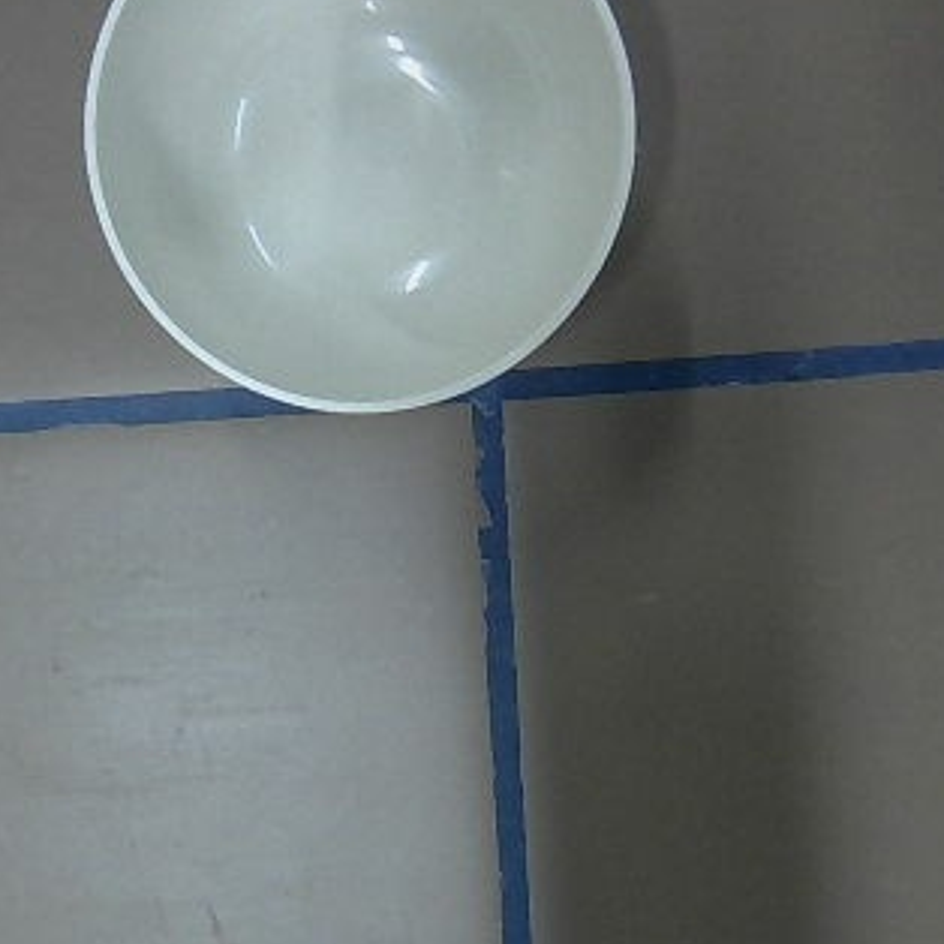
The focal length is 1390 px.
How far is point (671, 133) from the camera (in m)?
0.446
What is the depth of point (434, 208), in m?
0.449
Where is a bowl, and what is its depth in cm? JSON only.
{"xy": [356, 121], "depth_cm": 44.5}
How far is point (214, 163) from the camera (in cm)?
43.9
